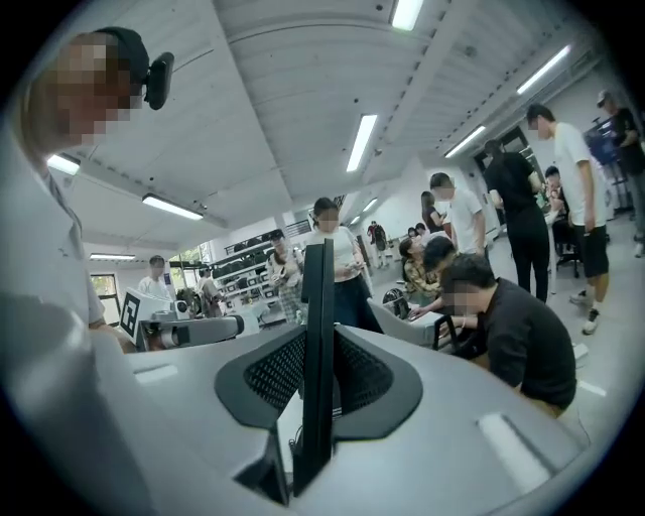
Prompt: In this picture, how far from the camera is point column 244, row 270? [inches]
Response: Point column 244, row 270 sits about 130.6 inches away.

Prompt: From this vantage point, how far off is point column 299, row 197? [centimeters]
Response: About 388.6 centimeters.

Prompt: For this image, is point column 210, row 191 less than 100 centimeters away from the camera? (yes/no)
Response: no

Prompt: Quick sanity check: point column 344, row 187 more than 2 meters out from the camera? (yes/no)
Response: yes

